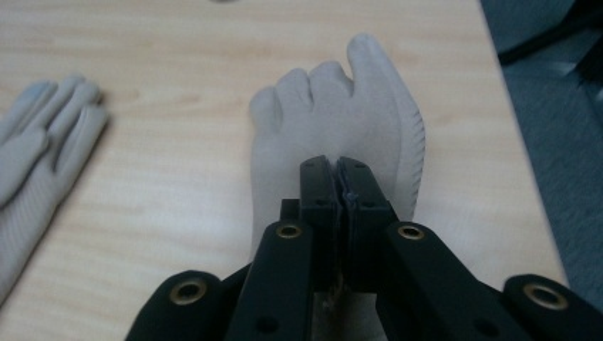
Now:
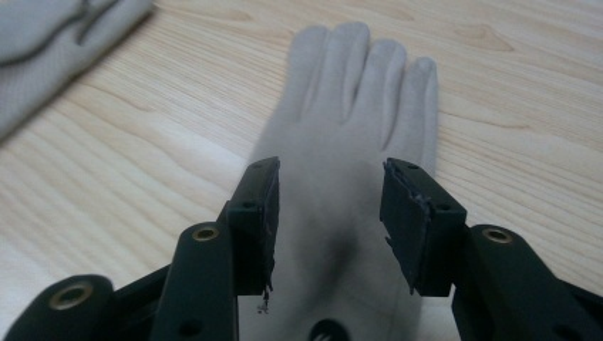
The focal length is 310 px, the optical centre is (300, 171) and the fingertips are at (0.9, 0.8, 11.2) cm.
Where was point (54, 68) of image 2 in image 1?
[41, 202]
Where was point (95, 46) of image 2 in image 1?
[70, 167]
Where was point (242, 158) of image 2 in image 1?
[242, 221]
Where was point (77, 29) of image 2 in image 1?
[49, 159]
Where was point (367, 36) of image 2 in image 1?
[304, 72]
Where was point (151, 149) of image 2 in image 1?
[159, 243]
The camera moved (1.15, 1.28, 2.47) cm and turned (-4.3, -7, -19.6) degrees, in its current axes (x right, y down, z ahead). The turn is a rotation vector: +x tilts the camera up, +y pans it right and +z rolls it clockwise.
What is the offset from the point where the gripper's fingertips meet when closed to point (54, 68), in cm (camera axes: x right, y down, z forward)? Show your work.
Match in image 1: (41, 202)
Lens distortion: small
With the camera's turn undone = (41, 202) rotated by (4.3, 7, 19.6) degrees = (106, 102)
Parallax in x = 106 - 54 = 52 px
Pixels from centre = 106 - 300 = -194 px
Depth = (focal length · move right - pixels from centre · move ahead) / parallax = (310 · 1.15 - (-194) · 2.47) / 52 = (356.5 - (-479.18)) / 52 = 835.68 / 52 = 16.1 cm
Right of the camera = (x - centre x) · depth / focal length = (54 - 300) · 16.1 / 310 = -12.8 cm
Down from the camera = (y - centre y) · depth / focal length = (68 - 171) · 16.1 / 310 = -5.3 cm
From the fingertips = (right, down, depth) - fingertips = (-12.8, -5.3, 16.1) - (0.9, 0.8, 11.2) = (-13.7, -6.1, 4.9) cm
Would the fingertips close on that exact spot? no
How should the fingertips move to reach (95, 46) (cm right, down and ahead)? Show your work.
Match in image 1: (70, 167)
Lens distortion: small
With the camera's turn undone = (70, 167) rotated by (4.3, 7, 19.6) degrees = (138, 79)
Parallax in x = 138 - 95 = 43 px
Pixels from centre = 138 - 300 = -162 px
Depth = (focal length · move right - pixels from centre · move ahead) / parallax = (310 · 1.15 - (-162) · 2.47) / 43 = (356.5 - (-400.14)) / 43 = 756.64 / 43 = 17.6 cm
Right of the camera = (x - centre x) · depth / focal length = (95 - 300) · 17.6 / 310 = -11.6 cm
Down from the camera = (y - centre y) · depth / focal length = (46 - 171) · 17.6 / 310 = -7.1 cm
From the fingertips = (right, down, depth) - fingertips = (-11.6, -7.1, 17.6) - (0.9, 0.8, 11.2) = (-12.5, -7.9, 6.4) cm
Would the fingertips close on that exact spot? no
